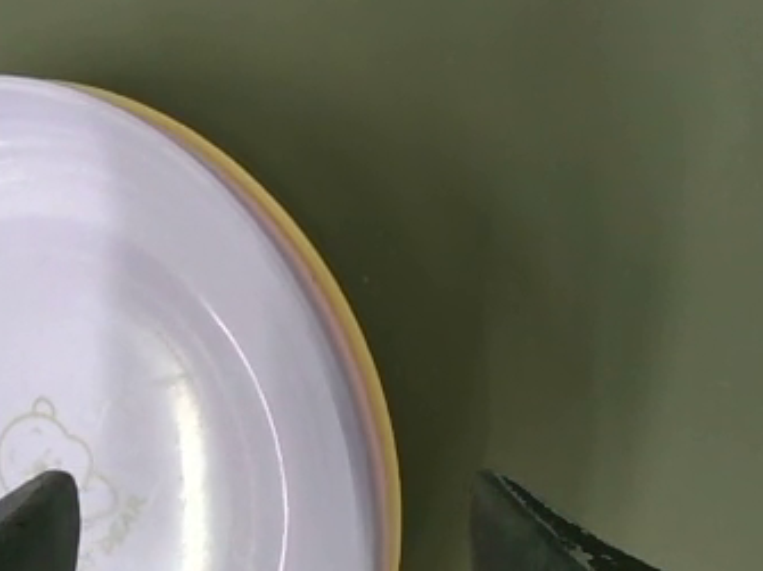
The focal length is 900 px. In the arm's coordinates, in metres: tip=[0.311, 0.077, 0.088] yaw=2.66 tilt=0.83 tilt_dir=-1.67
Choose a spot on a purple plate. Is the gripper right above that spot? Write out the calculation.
Purple plate: pixel (19, 433)
Spot straight below the gripper: (336, 451)
Gap right in the image: about -0.095 m
Gap up in the image: about -0.008 m (measured parallel to the ground, though from here the point appears above the landing spot)
Image right, in the arm's axes = (cos(yaw), sin(yaw)) = (cos(2.66), sin(2.66)) = (-0.886, 0.463)
Image up, in the arm's axes = (-sin(yaw), cos(yaw)) = (-0.463, -0.886)
Move = gap right * image right + gap up * image up = -0.095 * (-0.886, 0.463) + (-0.008) * (-0.463, -0.886) = (0.088, -0.037) m
Goal = tip + move = (0.311, 0.077) + (0.088, -0.037) = (0.399, 0.040) m
Distance to move = sqrt(0.088^2 + (-0.037)^2) = 0.095 m
Lined up (within 0.02 m)? 0.095 >= 0.02, so no
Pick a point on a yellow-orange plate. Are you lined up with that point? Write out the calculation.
Yellow-orange plate: pixel (390, 476)
Spot straight below the gripper: (336, 451)
Gap right in the image: about 0.008 m
Gap up in the image: about -0.007 m
Image right, in the arm's axes = (cos(yaw), sin(yaw)) = (cos(2.66), sin(2.66)) = (-0.886, 0.463)
Image up, in the arm's axes = (-sin(yaw), cos(yaw)) = (-0.463, -0.886)
Move = gap right * image right + gap up * image up = 0.008 * (-0.886, 0.463) + (-0.007) * (-0.463, -0.886) = (-0.004, 0.010) m
Goal = tip + move = (0.311, 0.077) + (-0.004, 0.010) = (0.307, 0.087) m
Distance to move = sqrt((-0.004)^2 + 0.010^2) = 0.011 m
Lined up (within 0.02 m)? 0.011 < 0.02, so yes
